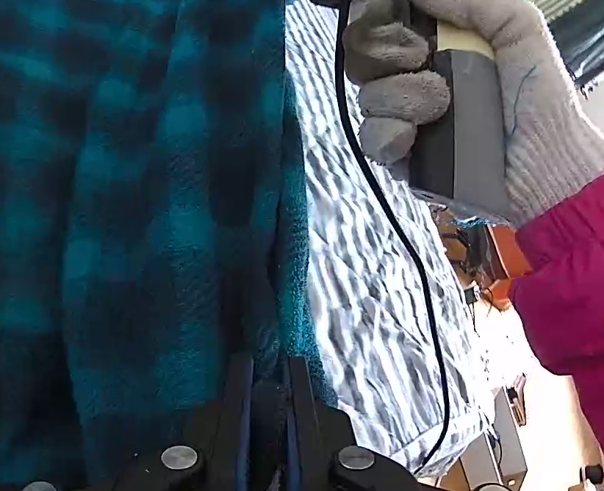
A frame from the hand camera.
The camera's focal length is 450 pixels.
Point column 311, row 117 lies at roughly 446 millimeters from the camera.
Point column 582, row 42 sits 2028 millimeters from the camera.
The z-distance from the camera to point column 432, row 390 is 388 millimeters.
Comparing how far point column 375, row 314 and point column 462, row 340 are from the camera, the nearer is point column 375, row 314.
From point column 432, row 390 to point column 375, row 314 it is 97 millimeters.
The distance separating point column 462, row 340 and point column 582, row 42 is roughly 2460 millimeters.
